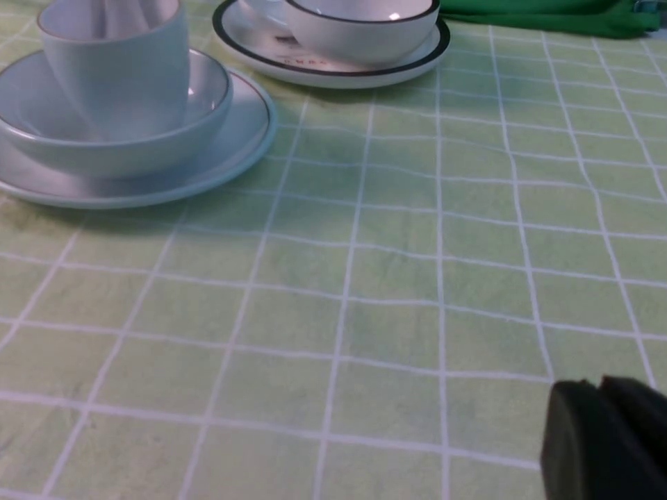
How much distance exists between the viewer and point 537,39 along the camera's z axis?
22.52 inches

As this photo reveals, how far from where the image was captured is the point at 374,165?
402mm

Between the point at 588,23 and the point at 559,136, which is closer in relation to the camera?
the point at 559,136

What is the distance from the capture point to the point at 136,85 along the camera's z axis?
0.327 meters

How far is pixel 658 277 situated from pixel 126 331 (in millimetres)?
272

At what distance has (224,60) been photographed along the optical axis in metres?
0.499

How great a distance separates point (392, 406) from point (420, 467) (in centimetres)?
2.9

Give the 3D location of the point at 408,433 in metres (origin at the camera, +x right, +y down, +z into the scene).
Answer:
(0.030, 0.074, 0.252)

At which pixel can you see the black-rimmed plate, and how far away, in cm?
(354, 76), 45.0 cm

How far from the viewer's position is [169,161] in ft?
1.091

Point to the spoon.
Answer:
[125, 17]

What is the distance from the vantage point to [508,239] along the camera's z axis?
1.150 feet

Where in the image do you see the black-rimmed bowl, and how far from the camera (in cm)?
(360, 28), 42.1 cm

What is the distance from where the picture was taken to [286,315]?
0.299 metres

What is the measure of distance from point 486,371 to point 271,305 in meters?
0.105

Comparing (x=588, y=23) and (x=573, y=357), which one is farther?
(x=588, y=23)

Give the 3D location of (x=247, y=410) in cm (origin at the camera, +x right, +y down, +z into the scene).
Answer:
(-3.5, 6.6, 25.8)

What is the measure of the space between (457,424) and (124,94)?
23.0 cm

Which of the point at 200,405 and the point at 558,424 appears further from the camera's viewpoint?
the point at 200,405

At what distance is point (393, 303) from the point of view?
12.14 inches
